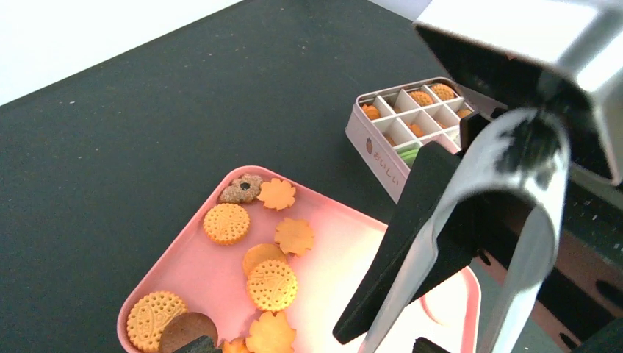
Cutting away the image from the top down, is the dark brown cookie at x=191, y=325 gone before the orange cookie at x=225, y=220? No
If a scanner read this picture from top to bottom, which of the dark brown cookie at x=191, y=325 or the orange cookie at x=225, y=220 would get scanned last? The dark brown cookie
